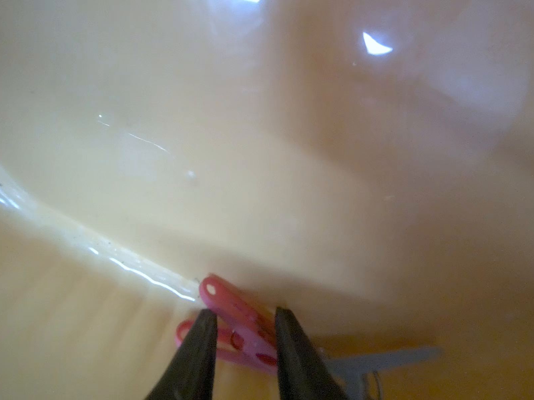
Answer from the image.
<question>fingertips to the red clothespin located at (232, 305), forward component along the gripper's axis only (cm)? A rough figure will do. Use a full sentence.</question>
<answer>In the pointing direction, the distance still to close between the jaws and the red clothespin located at (232, 305) is 1 centimeter.</answer>
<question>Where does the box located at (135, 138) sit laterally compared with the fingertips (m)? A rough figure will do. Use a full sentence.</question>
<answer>I need to move sideways to line up with the box located at (135, 138), and the move is 0.04 meters left.</answer>
